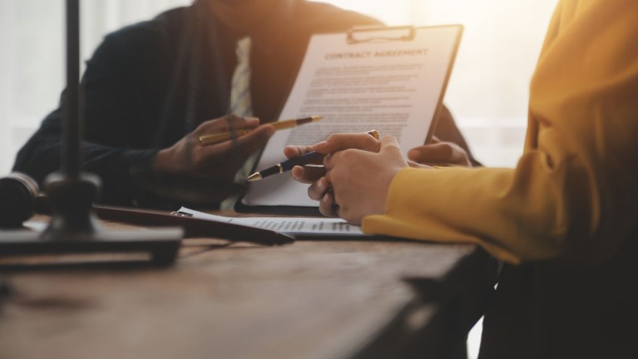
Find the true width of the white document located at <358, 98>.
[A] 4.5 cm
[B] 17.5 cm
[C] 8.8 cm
B
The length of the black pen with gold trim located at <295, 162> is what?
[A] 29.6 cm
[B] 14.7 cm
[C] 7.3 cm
B
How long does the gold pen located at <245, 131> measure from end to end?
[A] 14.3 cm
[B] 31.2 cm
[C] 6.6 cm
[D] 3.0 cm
A
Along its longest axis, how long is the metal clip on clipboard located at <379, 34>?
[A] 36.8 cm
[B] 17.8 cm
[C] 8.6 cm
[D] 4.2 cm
C
